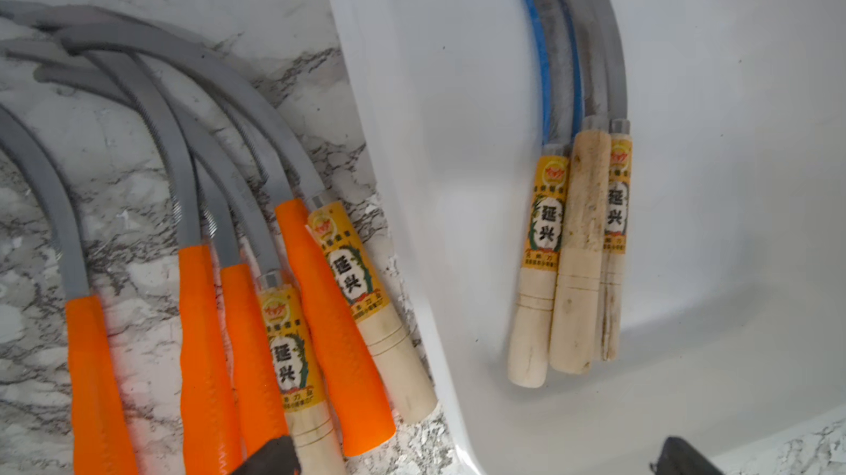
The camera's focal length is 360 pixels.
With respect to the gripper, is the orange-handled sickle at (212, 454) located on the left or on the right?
Confirmed: left.
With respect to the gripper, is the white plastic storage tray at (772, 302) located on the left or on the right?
Confirmed: right.
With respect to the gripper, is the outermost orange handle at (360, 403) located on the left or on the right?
Confirmed: left.
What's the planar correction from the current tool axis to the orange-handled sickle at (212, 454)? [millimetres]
To line the gripper up with the orange-handled sickle at (212, 454) in its own frame, it should move 145mm to the left and 103mm down.
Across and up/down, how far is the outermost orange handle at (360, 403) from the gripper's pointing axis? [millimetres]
The in-plane displacement from the gripper axis to the outermost orange handle at (360, 403) amounts to 62mm to the left and 83mm down.
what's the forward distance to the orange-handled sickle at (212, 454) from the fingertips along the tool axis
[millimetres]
Approximately 72mm.
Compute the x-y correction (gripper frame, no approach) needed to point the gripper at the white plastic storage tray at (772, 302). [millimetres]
The gripper should go 196mm to the right and 45mm down.
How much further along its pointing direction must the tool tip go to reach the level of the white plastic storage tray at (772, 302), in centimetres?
About 13.1cm along the axis.
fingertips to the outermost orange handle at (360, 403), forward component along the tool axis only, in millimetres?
89mm more.
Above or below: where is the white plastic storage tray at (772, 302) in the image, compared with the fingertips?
The white plastic storage tray at (772, 302) appears above the fingertips in the image.
